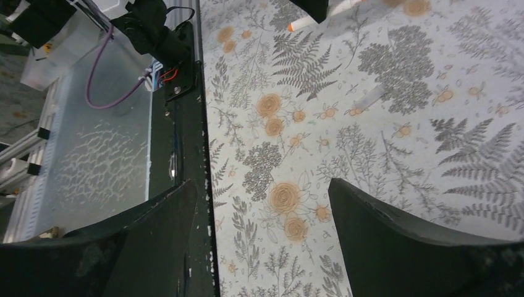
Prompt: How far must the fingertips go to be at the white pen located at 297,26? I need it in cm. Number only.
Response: 36.9

